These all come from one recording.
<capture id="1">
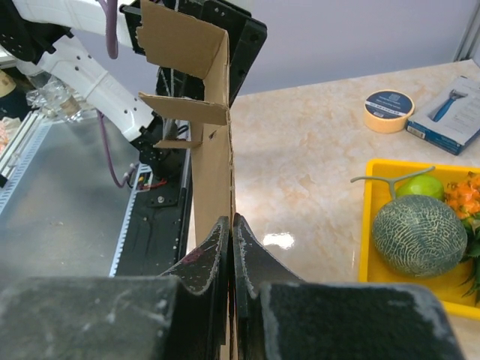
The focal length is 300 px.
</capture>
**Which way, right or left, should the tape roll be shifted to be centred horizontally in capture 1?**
left

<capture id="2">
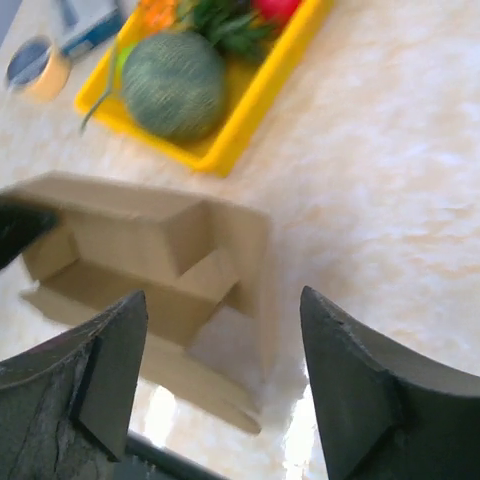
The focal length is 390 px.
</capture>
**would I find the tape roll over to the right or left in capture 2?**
left

